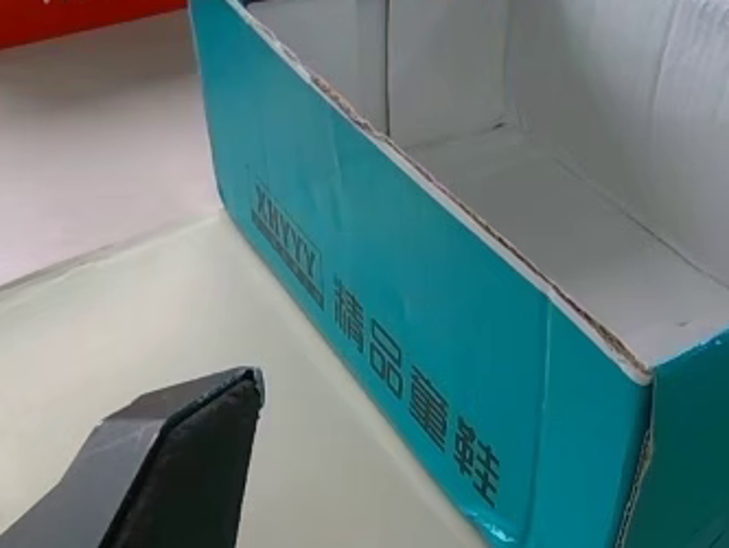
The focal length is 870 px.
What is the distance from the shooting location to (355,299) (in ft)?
0.81

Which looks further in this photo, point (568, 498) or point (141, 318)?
point (141, 318)

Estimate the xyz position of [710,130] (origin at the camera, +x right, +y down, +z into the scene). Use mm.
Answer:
(119, -50, 291)

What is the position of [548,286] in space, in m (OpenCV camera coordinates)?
(0.034, 0.002, 0.159)

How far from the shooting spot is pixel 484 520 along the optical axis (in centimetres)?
21.2

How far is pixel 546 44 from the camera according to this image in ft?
1.19

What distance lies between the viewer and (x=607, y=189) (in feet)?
1.13

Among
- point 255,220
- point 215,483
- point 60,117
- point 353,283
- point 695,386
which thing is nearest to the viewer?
point 215,483

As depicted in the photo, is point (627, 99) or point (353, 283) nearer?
point (353, 283)

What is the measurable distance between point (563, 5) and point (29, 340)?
0.766ft

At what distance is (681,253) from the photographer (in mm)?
313

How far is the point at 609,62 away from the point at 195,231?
6.74 inches

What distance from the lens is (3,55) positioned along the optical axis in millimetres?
484

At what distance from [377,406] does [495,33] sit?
0.631 feet

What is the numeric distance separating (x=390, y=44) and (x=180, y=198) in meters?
0.10

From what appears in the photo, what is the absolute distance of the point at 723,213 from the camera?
0.29 metres

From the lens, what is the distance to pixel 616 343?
0.15 metres

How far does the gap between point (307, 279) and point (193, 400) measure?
194 mm

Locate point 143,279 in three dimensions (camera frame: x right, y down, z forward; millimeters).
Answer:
(-78, 3, 323)

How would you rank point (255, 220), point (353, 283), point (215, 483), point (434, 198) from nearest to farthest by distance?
point (215, 483)
point (434, 198)
point (353, 283)
point (255, 220)

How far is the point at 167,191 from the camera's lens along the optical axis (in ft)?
1.22

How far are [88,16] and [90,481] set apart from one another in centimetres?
44.5

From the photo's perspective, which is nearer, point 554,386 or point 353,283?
point 554,386
